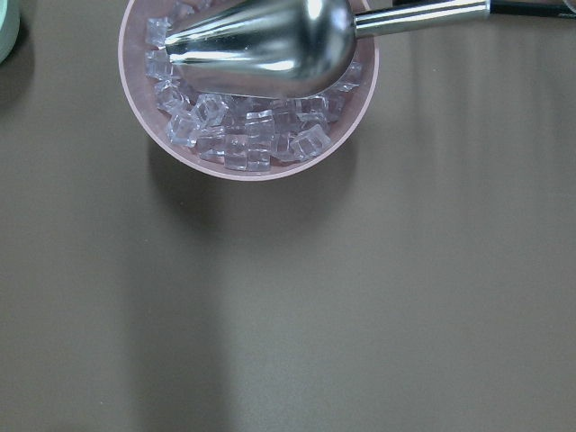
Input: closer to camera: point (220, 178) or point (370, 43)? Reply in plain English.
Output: That would be point (370, 43).
